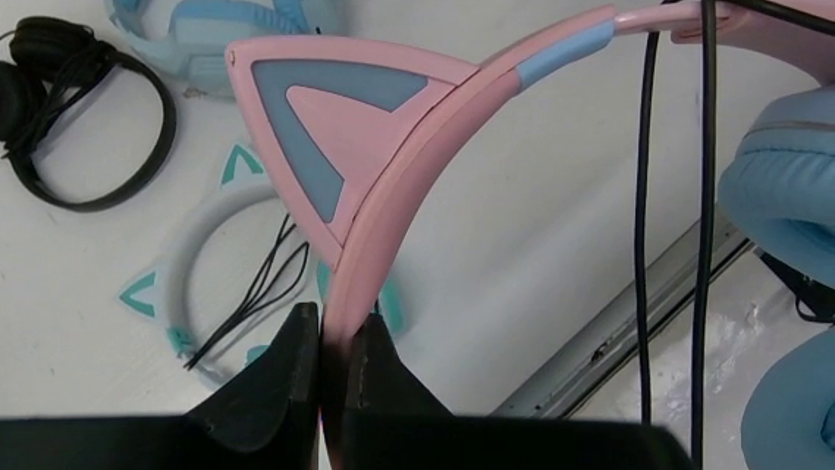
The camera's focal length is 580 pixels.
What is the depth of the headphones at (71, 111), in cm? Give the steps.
Physical size ≈ 14.0 cm
Opposite edges: (13, 170), (127, 56)
Size in the image = √((127 − 13)² + (170 − 56)²) = 161 px
Distance from the camera = focal length × physical size / size in the image = 580 × 14.0 / 161 = 50.4 cm
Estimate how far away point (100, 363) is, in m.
0.489
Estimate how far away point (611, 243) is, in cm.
49.4
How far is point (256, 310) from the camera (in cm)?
49.0
